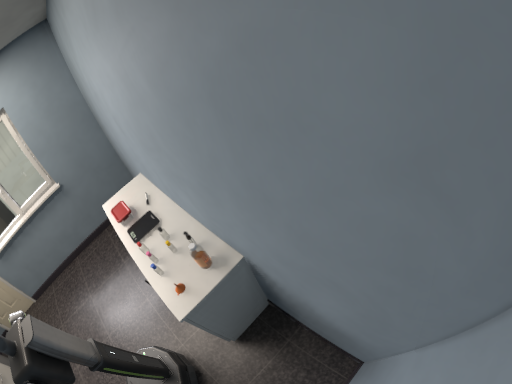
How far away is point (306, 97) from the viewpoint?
27.2 cm

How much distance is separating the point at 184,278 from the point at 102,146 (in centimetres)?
215.0

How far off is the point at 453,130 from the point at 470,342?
433 mm

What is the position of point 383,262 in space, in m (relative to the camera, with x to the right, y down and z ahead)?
(0.237, 0.131, 0.379)

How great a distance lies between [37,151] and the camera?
5.652 ft

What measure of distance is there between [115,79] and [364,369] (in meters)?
1.920

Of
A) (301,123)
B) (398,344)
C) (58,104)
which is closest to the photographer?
(301,123)

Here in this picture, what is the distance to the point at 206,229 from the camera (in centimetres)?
128.0

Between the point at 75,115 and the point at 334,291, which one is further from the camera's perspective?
the point at 75,115

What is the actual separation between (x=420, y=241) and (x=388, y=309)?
31.3cm

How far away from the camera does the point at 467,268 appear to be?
0.765ft

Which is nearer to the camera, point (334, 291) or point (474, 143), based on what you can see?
point (474, 143)

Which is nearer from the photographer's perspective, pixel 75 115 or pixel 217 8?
pixel 217 8

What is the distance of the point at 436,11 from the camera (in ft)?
0.349

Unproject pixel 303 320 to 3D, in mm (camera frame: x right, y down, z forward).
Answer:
(304, 823, 1328)

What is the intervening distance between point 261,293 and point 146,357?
0.895 meters

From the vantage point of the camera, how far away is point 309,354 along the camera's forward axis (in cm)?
134.7

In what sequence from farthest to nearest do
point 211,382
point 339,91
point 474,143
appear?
point 211,382 → point 339,91 → point 474,143

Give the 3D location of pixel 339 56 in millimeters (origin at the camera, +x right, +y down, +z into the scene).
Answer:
(86, -140, 203)

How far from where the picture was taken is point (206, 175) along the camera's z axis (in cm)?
71.4

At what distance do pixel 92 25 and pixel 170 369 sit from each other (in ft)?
6.324

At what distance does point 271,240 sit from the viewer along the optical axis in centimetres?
70.2

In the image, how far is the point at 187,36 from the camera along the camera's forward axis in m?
0.329
